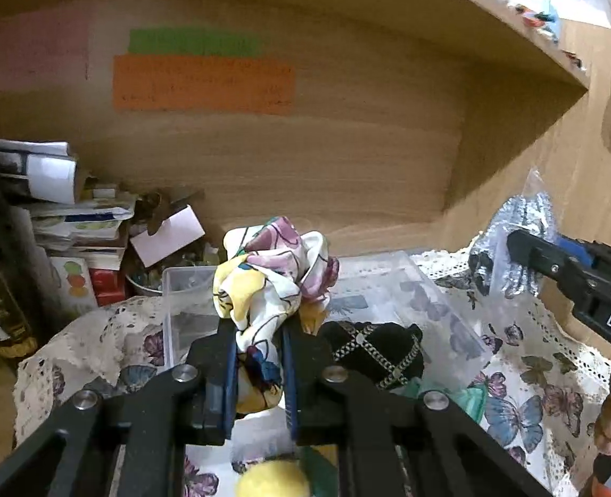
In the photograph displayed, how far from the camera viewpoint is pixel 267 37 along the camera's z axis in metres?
0.303

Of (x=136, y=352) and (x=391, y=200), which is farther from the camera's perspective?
(x=391, y=200)

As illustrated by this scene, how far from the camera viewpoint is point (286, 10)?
29.1 centimetres

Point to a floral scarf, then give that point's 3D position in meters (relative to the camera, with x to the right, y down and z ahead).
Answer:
[271,278], at (-0.011, 0.010, 0.103)

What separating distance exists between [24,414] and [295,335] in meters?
0.247

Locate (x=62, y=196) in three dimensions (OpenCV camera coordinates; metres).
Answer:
(-0.188, -0.038, 0.202)

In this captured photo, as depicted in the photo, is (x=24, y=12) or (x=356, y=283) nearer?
(x=24, y=12)

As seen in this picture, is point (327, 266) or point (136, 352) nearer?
point (327, 266)

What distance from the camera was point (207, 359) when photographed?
0.087 meters

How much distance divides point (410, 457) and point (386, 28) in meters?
0.424

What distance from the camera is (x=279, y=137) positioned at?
0.373 meters

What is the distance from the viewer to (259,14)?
0.284 metres

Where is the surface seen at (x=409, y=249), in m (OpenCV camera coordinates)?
(0.185, 0.003, 0.565)

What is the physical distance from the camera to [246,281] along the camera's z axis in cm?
9.9

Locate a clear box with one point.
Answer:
[446,309]

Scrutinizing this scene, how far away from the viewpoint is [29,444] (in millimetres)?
43

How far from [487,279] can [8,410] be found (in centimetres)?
38.5

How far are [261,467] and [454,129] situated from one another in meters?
0.525

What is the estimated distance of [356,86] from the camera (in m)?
0.375
